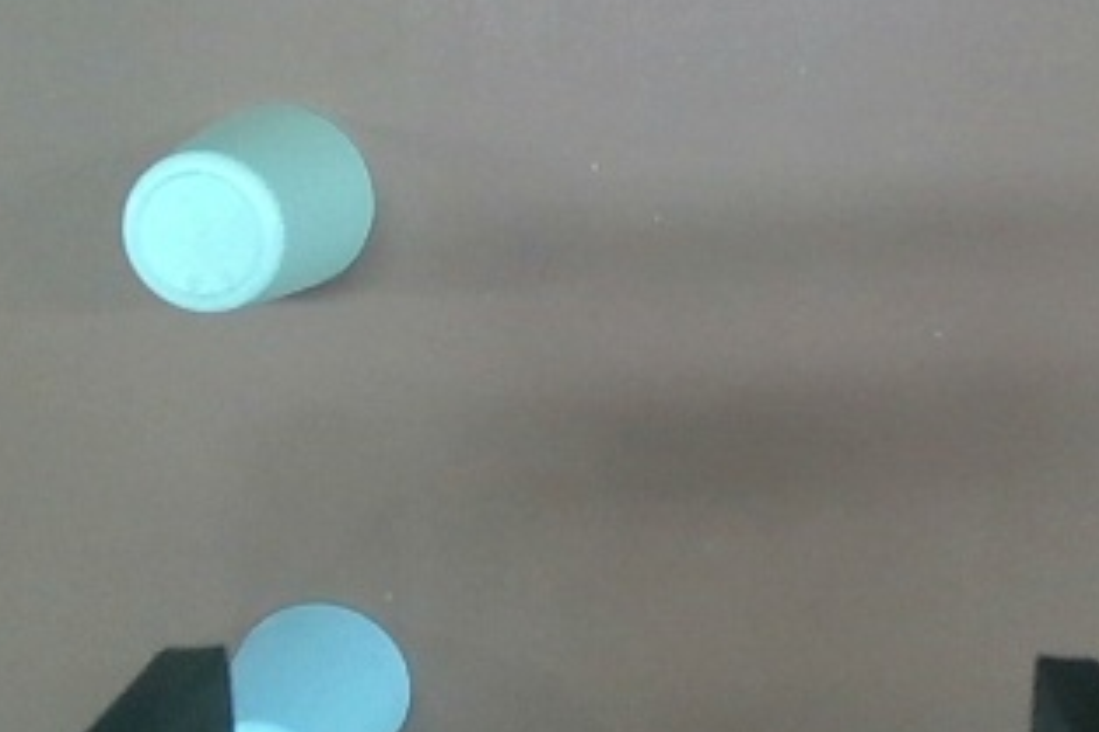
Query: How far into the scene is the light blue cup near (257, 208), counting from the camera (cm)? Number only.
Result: 45.9
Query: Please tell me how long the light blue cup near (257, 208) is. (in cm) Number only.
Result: 9.5
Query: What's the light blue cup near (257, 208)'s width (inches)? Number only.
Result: 2.5
